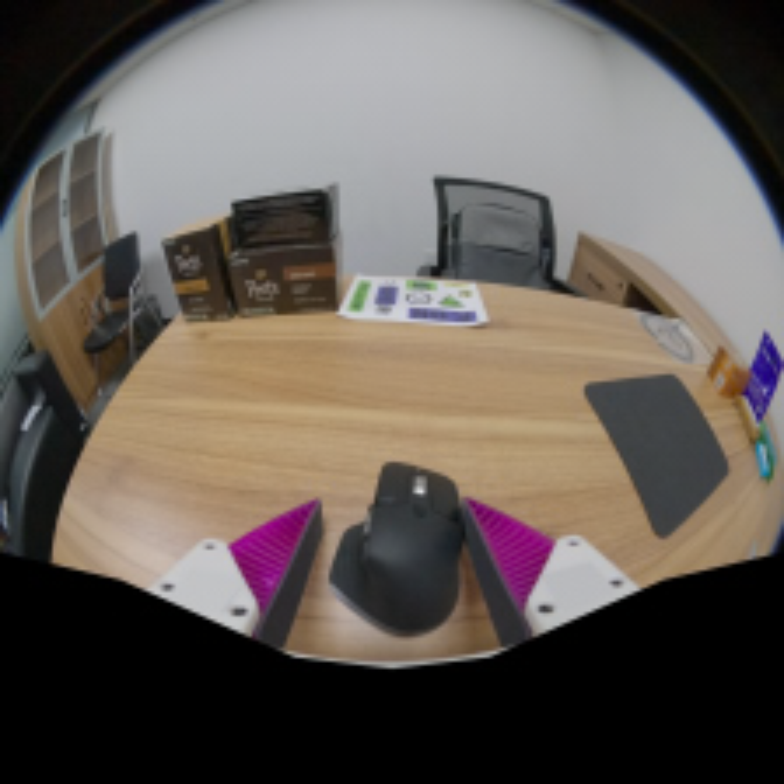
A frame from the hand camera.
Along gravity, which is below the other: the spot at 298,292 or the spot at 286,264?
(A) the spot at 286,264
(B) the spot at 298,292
B
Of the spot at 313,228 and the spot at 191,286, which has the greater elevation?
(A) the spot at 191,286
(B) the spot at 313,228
B
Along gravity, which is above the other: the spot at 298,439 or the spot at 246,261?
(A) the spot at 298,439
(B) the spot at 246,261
B
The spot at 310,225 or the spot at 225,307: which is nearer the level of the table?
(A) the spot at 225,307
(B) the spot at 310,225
A
